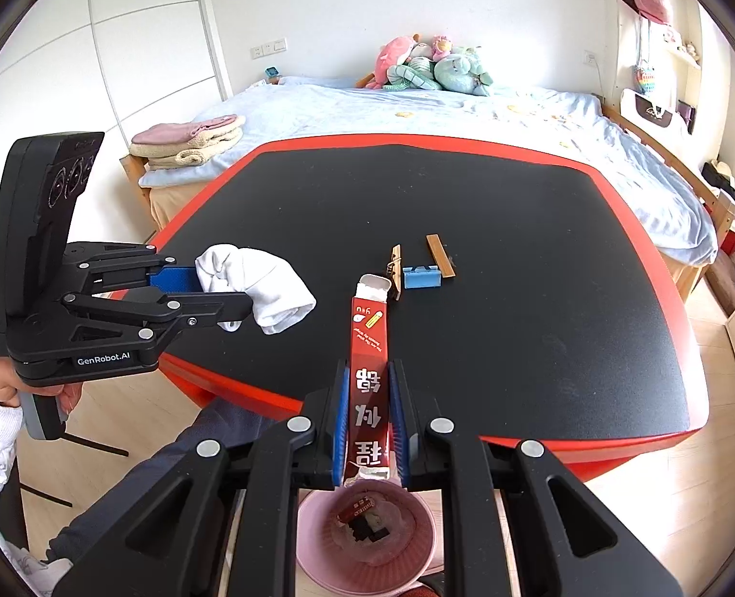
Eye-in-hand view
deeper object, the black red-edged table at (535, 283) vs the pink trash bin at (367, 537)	The pink trash bin
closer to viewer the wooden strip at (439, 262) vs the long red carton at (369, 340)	The long red carton
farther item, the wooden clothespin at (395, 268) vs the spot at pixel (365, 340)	The wooden clothespin at (395, 268)
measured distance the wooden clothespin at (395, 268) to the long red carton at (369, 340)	14.2 cm
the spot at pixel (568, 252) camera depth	26.4 cm
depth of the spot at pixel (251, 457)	6.6 cm
